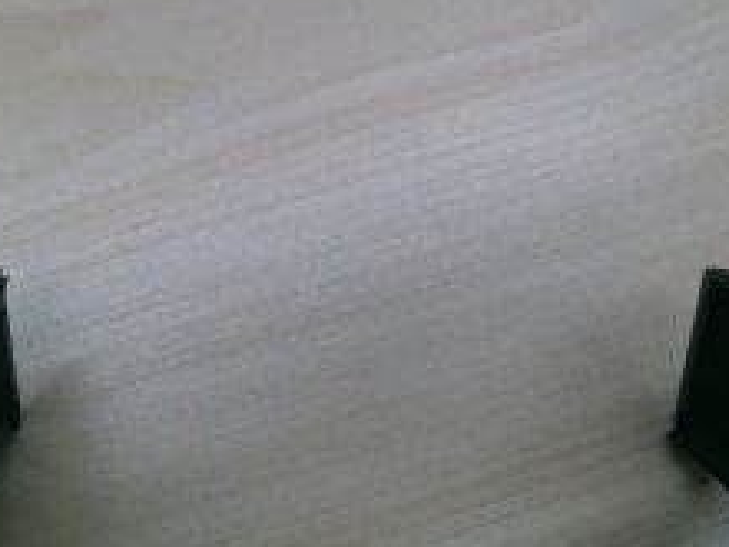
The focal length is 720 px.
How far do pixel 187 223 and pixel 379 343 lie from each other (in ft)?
0.13

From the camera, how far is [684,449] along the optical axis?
0.383ft

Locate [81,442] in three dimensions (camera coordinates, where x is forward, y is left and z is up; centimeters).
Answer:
(10.8, 4.4, -2.6)

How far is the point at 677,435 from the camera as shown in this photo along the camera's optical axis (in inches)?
4.66

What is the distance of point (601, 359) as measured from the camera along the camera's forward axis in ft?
0.40

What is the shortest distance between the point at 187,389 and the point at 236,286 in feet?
0.06

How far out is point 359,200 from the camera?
13.0cm

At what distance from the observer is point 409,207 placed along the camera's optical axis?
0.427ft

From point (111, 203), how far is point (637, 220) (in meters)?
0.09

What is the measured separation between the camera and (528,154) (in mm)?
137

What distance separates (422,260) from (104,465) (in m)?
0.06

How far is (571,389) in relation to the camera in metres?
0.12

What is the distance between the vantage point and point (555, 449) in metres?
0.12

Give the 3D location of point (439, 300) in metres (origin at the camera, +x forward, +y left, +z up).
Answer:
(0.124, -0.012, -0.004)

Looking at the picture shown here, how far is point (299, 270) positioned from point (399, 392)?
26 millimetres

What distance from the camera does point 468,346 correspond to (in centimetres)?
12.1

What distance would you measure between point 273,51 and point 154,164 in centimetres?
3.4

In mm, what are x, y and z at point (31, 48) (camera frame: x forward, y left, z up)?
(135, 66, 45)
